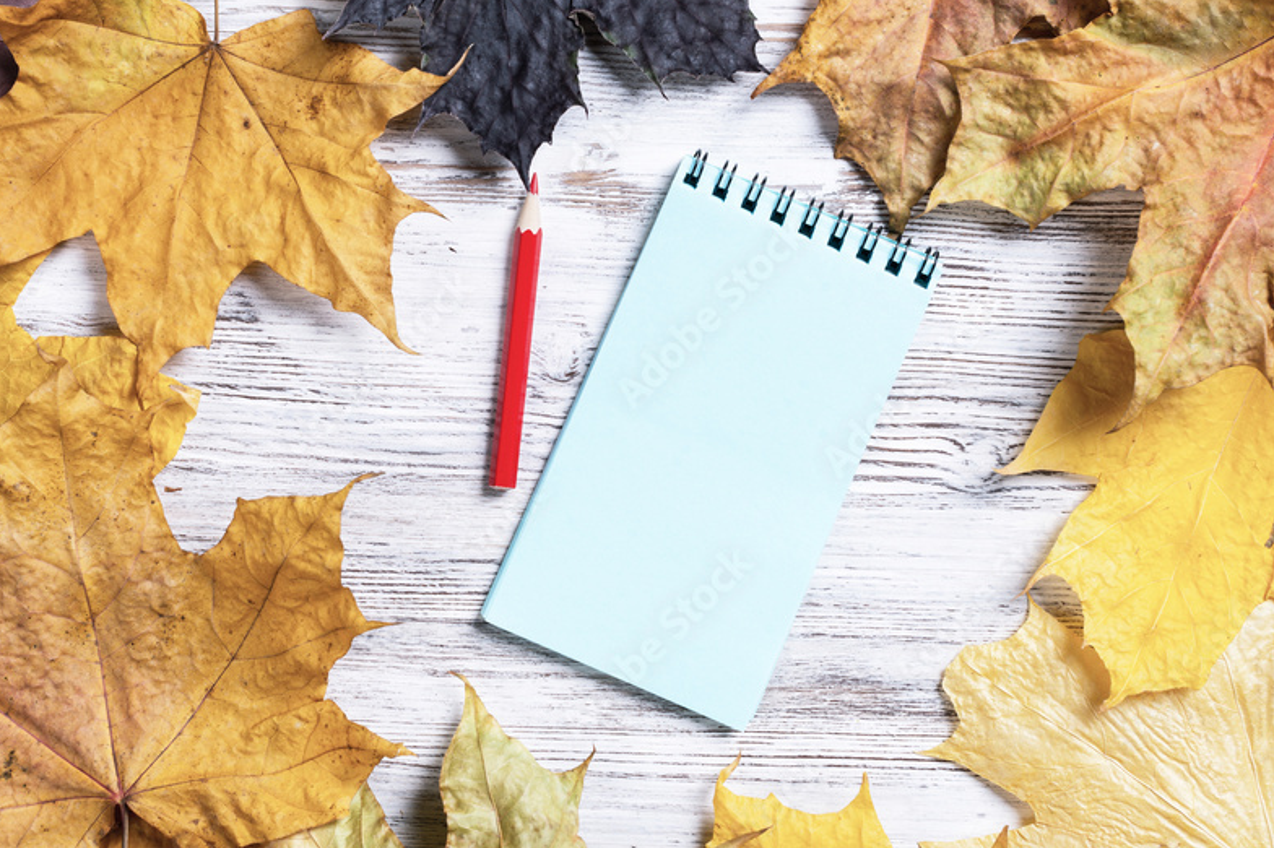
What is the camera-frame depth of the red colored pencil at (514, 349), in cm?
66.4
